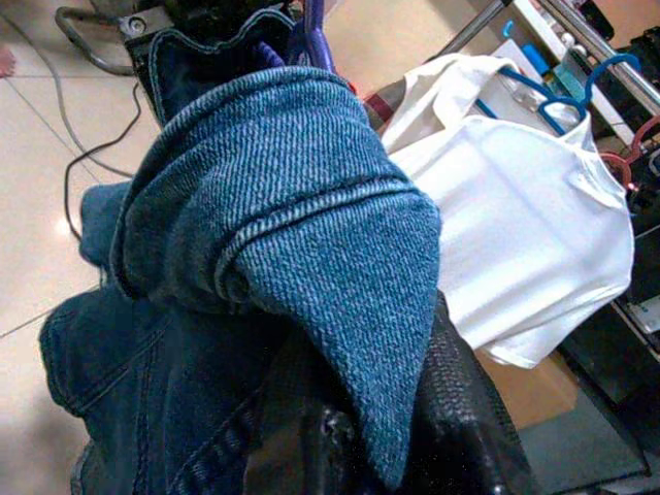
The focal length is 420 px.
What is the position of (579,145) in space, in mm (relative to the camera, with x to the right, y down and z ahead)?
(328, -128, 540)

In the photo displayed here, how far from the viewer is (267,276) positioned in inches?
2.42

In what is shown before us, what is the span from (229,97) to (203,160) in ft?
0.05

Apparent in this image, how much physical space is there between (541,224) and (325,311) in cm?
55.2

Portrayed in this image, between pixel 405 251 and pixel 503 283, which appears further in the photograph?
pixel 503 283

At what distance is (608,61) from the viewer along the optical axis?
490mm

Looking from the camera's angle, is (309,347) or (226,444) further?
(226,444)

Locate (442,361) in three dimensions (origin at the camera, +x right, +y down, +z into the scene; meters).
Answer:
(0.017, 0.018, 0.063)

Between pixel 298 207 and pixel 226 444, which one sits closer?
pixel 298 207

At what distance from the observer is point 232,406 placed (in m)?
0.10

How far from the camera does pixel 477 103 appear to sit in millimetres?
539

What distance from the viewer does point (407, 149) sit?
54.0cm

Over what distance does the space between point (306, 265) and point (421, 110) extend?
51.9cm

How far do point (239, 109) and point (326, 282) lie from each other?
0.138 ft

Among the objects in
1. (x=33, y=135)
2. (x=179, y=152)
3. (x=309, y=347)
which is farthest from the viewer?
(x=33, y=135)

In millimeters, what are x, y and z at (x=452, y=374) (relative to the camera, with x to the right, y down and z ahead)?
(18, 19, 61)

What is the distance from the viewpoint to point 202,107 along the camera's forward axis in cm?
8.4

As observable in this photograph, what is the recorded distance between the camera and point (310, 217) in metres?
0.06

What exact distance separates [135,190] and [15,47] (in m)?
1.33

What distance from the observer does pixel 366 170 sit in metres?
0.07

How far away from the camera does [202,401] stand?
103mm

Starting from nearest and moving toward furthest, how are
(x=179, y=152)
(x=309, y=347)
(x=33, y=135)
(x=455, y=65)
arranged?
(x=309, y=347) → (x=179, y=152) → (x=455, y=65) → (x=33, y=135)
